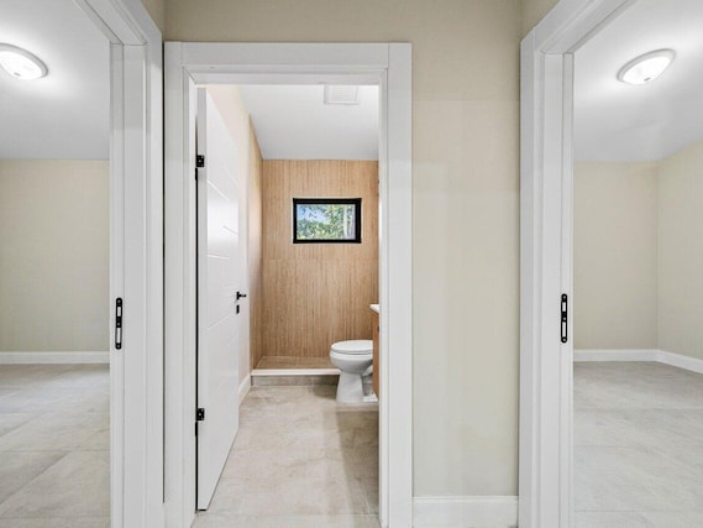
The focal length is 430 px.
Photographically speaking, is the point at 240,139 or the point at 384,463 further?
the point at 240,139

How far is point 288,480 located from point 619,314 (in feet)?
13.0

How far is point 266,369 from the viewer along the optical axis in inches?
167

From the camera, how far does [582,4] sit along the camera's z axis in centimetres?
140

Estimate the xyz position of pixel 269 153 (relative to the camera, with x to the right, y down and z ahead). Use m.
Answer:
(-0.91, -1.23, 4.76)

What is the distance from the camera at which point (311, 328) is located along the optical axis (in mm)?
4906

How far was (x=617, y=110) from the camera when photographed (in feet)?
12.4

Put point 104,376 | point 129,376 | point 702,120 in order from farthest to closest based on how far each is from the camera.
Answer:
1. point 702,120
2. point 104,376
3. point 129,376

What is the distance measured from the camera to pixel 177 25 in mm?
1750

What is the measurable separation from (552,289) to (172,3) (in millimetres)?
1925

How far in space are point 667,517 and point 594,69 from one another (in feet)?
9.48

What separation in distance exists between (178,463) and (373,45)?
189cm

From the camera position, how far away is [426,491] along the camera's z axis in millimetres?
1806

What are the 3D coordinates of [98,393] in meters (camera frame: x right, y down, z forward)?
(-1.42, 0.73, 2.36)

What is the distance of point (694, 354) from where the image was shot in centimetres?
428

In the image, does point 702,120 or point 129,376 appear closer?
point 129,376

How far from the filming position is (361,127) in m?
4.29

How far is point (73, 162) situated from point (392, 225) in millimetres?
1463

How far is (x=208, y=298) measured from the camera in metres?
1.94

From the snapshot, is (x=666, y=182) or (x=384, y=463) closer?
(x=384, y=463)

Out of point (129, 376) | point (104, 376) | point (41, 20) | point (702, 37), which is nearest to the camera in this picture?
point (129, 376)

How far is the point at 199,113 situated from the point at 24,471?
187cm

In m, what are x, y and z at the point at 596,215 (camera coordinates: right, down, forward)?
(2.53, -0.50, 4.51)
